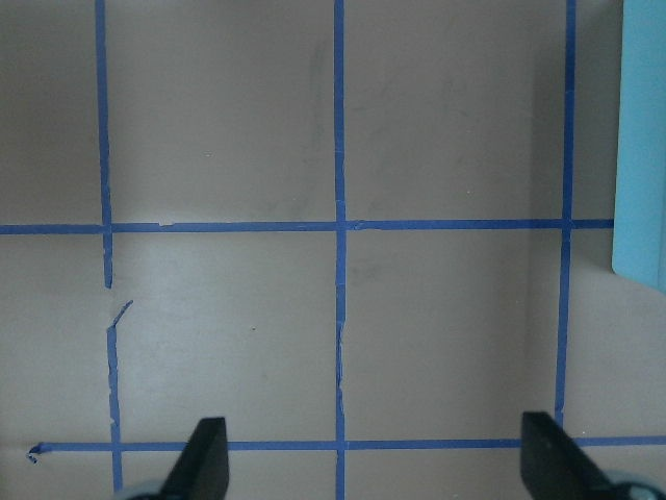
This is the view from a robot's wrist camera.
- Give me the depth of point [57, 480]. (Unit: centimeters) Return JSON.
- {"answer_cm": 53}
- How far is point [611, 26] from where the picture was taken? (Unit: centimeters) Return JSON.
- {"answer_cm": 49}
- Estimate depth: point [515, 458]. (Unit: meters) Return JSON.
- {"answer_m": 0.53}
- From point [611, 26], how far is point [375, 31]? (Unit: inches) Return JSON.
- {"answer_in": 10}
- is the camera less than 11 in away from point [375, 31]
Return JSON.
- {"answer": false}
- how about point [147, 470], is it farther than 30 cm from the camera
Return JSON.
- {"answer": true}
